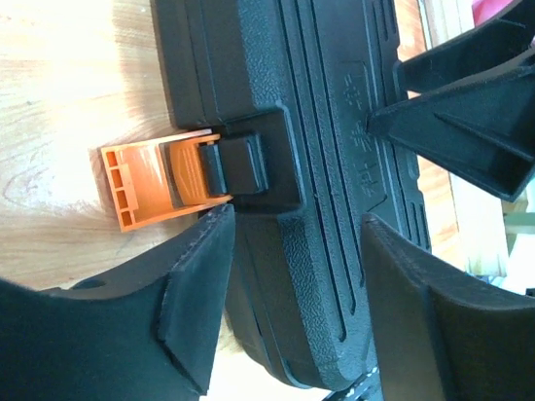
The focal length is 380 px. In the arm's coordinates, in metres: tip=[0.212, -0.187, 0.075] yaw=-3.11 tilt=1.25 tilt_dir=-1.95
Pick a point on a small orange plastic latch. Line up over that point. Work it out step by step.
Small orange plastic latch: pixel (157, 176)
Where the gripper would land: (276, 218)
Offset right in the picture ≈ -0.031 m
Offset up in the picture ≈ 0.017 m
Picture right, in the arm's axes = (cos(yaw), sin(yaw)) = (cos(-3.11), sin(-3.11)) = (-1.000, -0.032)
Picture up, in the arm's axes = (-sin(yaw), cos(yaw)) = (0.032, -1.000)
Move = offset right × picture right + offset up × picture up = -0.031 × (-1.000, -0.032) + 0.017 × (0.032, -1.000) = (0.032, -0.016) m
Target = tip + move = (0.212, -0.187) + (0.032, -0.016) = (0.244, -0.203) m
Distance to move = √(0.032² + (-0.016)²) = 0.036 m
Lined up to begin with (within 0.02 m)? 0.036 ≥ 0.02, so no
